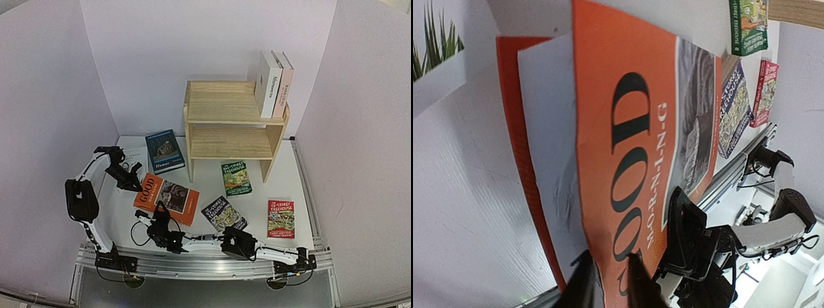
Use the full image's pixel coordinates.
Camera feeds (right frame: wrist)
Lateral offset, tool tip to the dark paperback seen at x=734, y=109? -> Looks like 9.4 in right.
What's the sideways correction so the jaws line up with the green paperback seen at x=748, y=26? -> 10.1 in right to line up with the green paperback seen at x=748, y=26.
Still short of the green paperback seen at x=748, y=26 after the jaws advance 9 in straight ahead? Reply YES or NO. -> YES
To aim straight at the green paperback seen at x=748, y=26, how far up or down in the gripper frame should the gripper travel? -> Looks like 6.6 in up.
